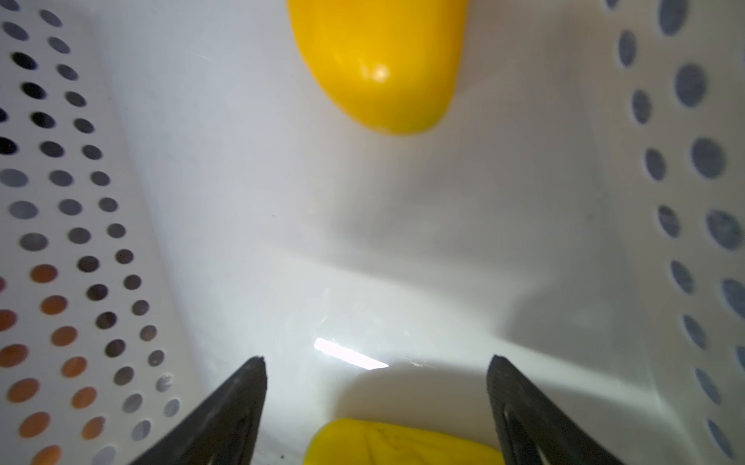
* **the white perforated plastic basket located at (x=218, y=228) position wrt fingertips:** 8.7 cm left; 2.3 cm up; 6.5 cm forward.
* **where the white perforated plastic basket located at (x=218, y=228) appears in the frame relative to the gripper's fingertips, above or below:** Above.
